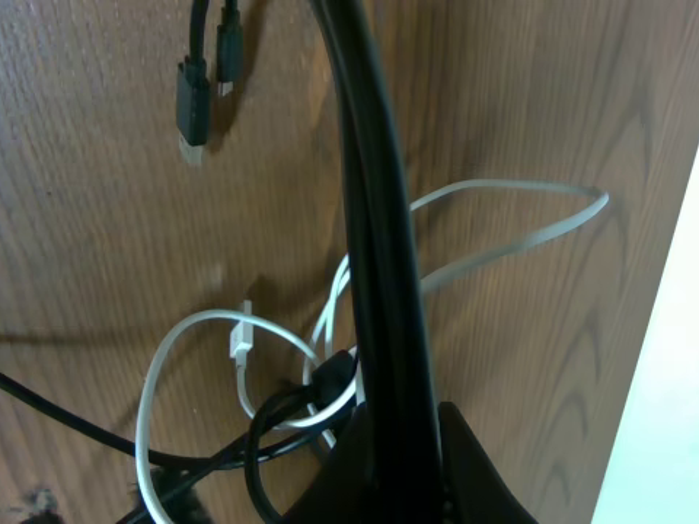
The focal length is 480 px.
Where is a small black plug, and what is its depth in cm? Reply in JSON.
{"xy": [194, 101], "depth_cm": 19.7}
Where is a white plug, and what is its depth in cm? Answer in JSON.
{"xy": [242, 332], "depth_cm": 25.2}
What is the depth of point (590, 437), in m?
0.545
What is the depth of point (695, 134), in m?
0.402
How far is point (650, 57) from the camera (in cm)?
33.5
